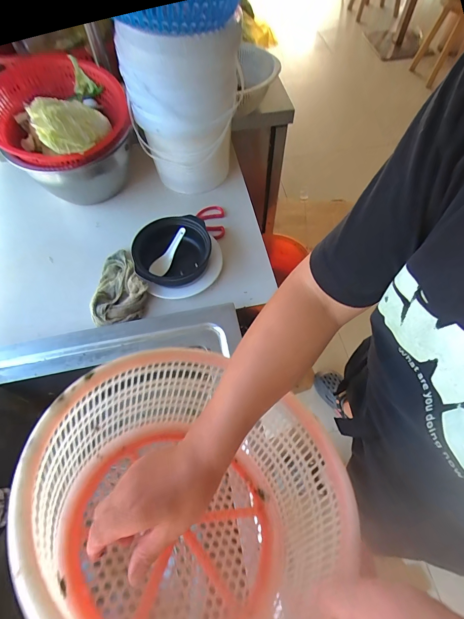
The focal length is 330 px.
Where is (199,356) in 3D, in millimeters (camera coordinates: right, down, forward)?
(-44, 63, 437)

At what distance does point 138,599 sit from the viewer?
1.034 ft

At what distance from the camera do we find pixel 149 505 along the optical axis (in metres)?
0.299

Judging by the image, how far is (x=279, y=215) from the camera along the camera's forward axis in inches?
64.65

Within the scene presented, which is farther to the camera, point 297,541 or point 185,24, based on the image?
point 185,24

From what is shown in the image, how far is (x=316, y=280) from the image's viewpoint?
343 millimetres

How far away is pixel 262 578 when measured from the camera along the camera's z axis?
36.3cm

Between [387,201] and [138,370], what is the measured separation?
32.5 cm

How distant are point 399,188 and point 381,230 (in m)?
0.035

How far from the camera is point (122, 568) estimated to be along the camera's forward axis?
1.080ft

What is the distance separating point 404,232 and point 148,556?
36.9 cm

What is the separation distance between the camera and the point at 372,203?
0.291 metres

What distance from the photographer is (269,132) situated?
3.316 feet

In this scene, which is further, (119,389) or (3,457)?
(3,457)

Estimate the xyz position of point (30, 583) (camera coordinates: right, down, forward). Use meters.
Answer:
(-0.130, 0.177, 0.212)

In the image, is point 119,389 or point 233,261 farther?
point 233,261

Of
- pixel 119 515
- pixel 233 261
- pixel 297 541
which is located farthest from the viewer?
pixel 233 261

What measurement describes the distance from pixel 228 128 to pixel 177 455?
2.220ft

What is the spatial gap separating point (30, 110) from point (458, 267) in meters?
0.685

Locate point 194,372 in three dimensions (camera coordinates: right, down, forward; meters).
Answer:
(-0.050, 0.086, 0.444)

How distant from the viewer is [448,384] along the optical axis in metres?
0.271

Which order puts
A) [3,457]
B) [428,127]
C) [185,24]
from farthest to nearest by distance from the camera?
[3,457]
[185,24]
[428,127]

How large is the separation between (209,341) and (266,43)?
0.967m
